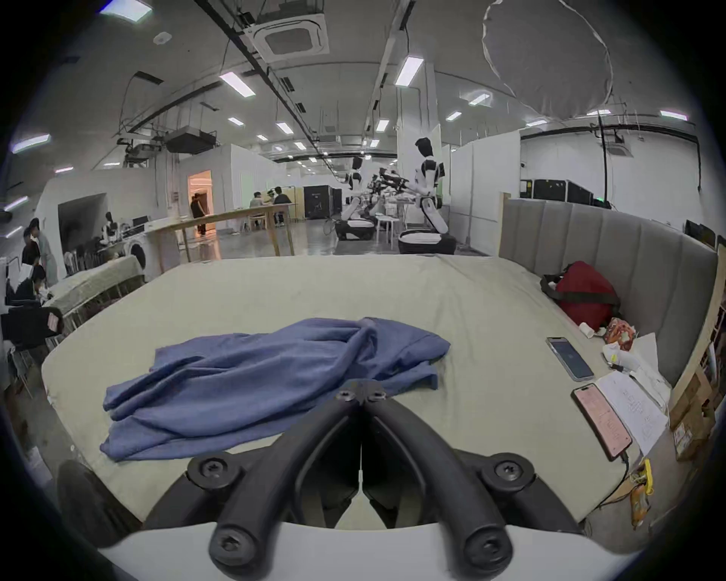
### What's the 3D distance point (451, 161) to point (498, 228) (centimetres)?
~317.4 centimeters

### In this picture, how far from the camera is point (498, 228) (centimetres)?
~104.9 centimeters

### Give the depth of point (425, 242) relative to the camera. Measure in centimetres.
~240.3 centimeters

### How far from the camera would you say point (451, 161) is (centimetres)?
~331.8 centimeters

### How far does the camera sit from point (293, 303) (centimetres)?
~58.0 centimeters

### Which is the more distant of point (298, 345) and point (238, 226)?
Point (238, 226)

### Depth estimate for point (463, 334), please. Measure in centimetres.
~43.2 centimeters

### How far would I have to move to get from point (463, 334) to point (293, 303) in a straight line (centimetres)?
~44.5 centimeters

